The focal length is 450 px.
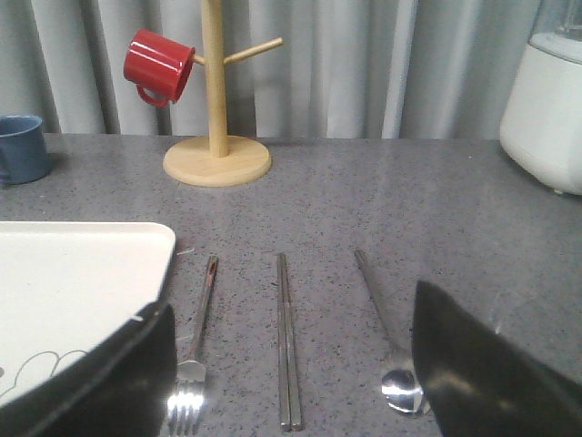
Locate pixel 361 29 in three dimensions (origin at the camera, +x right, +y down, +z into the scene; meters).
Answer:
(0.103, -0.251, 0.634)

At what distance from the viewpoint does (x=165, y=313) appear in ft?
0.349

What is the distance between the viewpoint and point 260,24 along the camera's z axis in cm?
63.0

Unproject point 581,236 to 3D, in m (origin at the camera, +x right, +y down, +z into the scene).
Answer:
(0.325, 0.031, 0.500)

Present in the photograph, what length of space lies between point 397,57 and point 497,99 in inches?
7.12

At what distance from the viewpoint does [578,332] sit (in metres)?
0.376

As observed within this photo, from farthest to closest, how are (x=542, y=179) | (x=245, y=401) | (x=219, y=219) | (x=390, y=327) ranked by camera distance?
(x=542, y=179) → (x=219, y=219) → (x=390, y=327) → (x=245, y=401)

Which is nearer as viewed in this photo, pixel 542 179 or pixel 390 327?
pixel 390 327

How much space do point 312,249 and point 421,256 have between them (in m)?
0.112

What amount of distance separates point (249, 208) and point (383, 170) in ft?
0.686

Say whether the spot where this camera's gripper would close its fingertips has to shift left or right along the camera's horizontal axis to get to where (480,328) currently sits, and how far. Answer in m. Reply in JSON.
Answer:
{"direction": "right", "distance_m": 0.037}

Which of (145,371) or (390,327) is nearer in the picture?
(145,371)

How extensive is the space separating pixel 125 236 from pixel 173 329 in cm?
37.9

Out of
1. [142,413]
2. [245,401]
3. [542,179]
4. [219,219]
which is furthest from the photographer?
[542,179]

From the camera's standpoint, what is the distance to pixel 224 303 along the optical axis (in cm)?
39.2

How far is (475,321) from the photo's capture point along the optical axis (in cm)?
9.6

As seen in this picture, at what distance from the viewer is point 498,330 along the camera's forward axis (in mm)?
375

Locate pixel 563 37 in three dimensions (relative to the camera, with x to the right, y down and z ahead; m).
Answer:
(0.334, -0.207, 0.548)

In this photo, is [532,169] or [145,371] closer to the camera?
[145,371]

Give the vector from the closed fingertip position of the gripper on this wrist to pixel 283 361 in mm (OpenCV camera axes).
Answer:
(-7, 84, 223)

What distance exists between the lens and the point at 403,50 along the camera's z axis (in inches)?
25.33

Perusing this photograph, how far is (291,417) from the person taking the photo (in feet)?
0.989

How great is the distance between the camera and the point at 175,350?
11.6 cm

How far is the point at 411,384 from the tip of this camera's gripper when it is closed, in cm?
24.7

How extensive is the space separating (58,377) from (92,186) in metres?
0.524

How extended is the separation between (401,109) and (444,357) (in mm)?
646

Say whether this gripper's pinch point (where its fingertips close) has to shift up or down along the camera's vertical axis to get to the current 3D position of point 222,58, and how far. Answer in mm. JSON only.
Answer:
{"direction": "up", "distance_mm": 216}
